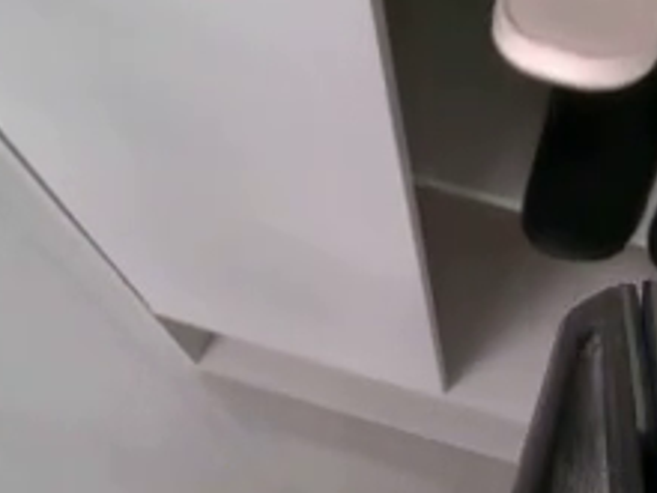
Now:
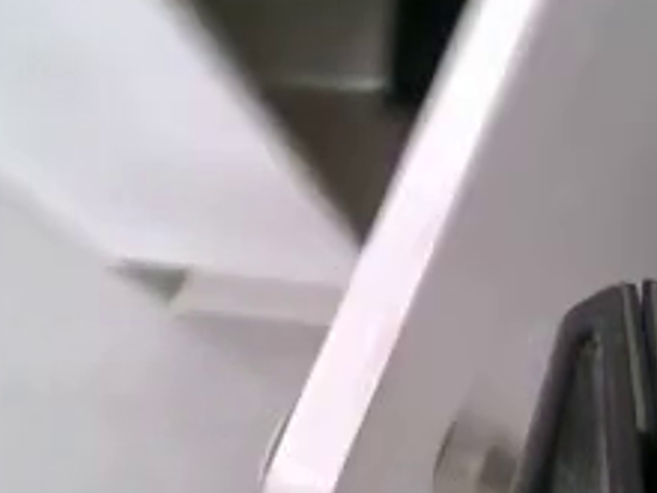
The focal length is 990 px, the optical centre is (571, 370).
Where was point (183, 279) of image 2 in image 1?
[212, 343]
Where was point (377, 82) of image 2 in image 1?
[514, 204]
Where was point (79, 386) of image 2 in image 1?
[78, 432]
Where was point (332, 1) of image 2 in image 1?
[481, 107]
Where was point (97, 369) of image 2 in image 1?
[101, 416]
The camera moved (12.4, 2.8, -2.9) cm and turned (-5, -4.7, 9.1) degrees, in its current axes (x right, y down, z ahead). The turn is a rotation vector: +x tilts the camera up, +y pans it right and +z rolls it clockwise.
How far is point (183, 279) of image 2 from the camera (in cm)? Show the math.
Same point in image 1: (212, 343)
Lens distortion: small
With the camera's turn undone = (212, 343) rotated by (5, 4.7, -9.1) degrees = (294, 308)
Disparity in x = 294 − 183 = 111 px
Pixels from centre = 294 − 571 = -277 px
Depth = (focal length × move right − pixels from centre × move ahead) / disparity = (990 × 12.4 − (-277) × (-2.9)) / 111 = (12276 − 803.3) / 111 = 11472.7 / 111 = 103.4 cm
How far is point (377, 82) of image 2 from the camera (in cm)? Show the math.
Same point in image 1: (514, 204)
Lens distortion: small
With the camera's turn undone = (514, 204) rotated by (5, 4.7, -9.1) degrees = (562, 119)
Disparity in x = 562 − 377 = 185 px
Pixels from centre = 562 − 571 = -9 px
Depth = (focal length × move right − pixels from centre × move ahead) / disparity = (990 × 12.4 − (-9) × (-2.9)) / 185 = (12276 − 26.1) / 185 = 12249.9 / 185 = 66.2 cm
